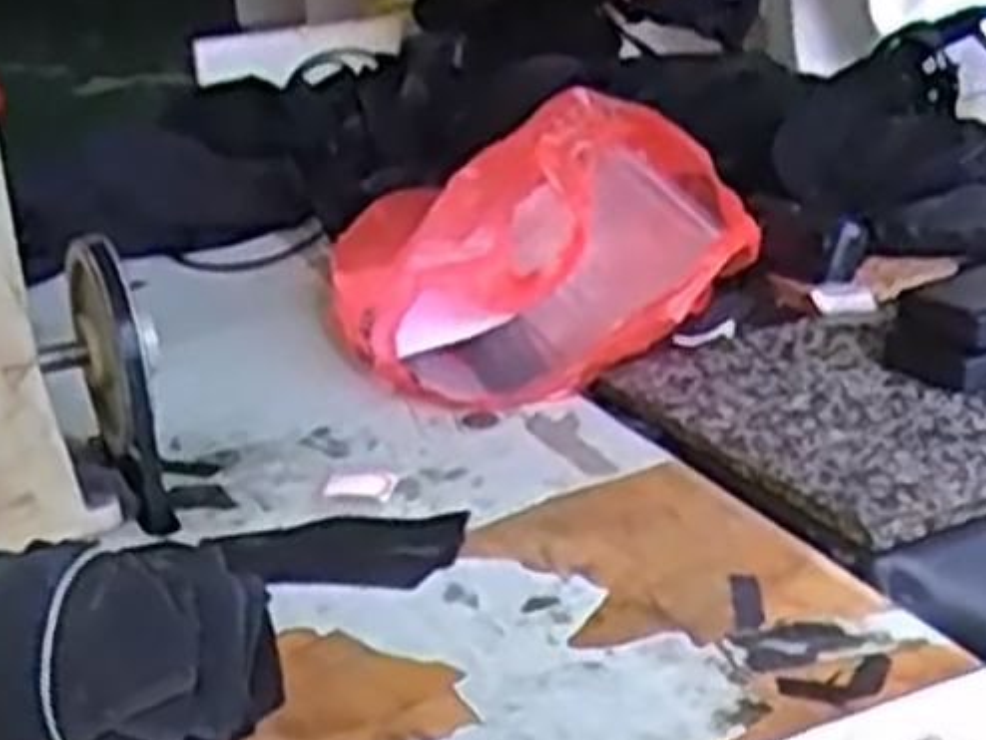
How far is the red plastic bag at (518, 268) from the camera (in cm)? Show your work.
Edges: (358, 357), (709, 154)
True span ≈ 29.0 cm
Apparent span = √((709 - 358)² + (357 - 154)²) = 405 px
Focal length ≈ 1590 px
Distance from the camera = focal length × true span / apparent span = 1590 × 29.0 / 405 = 113.9 cm
